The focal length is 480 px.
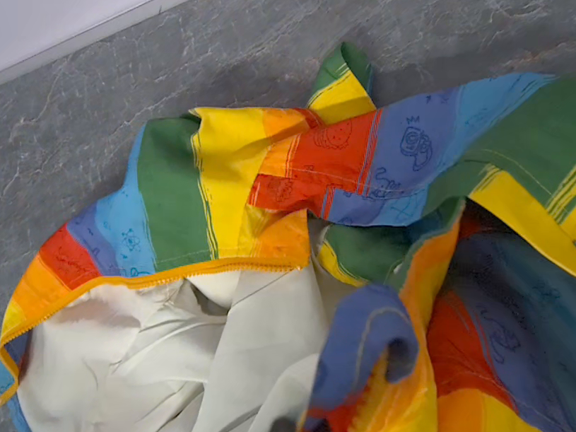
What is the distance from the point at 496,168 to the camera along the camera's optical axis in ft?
0.744

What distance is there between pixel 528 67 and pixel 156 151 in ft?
0.952

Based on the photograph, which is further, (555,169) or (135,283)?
(135,283)

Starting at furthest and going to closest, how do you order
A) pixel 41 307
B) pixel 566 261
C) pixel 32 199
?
pixel 32 199, pixel 41 307, pixel 566 261

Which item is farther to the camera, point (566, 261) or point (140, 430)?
point (140, 430)

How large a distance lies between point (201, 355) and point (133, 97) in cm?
27.9

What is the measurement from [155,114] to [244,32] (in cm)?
12.6

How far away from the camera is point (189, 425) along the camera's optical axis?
1.248 feet

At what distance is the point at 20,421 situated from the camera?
482mm

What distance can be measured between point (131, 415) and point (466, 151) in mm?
328

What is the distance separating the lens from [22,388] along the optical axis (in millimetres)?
455

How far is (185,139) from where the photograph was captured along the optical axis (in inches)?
15.48

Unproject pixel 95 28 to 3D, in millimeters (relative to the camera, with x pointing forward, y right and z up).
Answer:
(561, -231, 213)

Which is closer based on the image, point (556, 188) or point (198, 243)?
point (556, 188)

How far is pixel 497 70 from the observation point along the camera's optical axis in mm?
339

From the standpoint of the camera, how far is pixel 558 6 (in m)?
0.323

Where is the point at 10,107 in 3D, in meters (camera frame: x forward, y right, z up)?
(0.627, -0.367, 0.136)

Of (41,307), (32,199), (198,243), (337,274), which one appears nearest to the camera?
(337,274)

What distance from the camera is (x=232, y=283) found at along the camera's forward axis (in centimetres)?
38.4

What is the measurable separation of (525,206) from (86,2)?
53.2cm

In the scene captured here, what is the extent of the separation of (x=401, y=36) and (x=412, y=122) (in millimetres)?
104

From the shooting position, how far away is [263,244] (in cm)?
35.8

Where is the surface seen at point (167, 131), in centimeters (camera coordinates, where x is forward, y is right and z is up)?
(39.7, -10.1, 6.8)
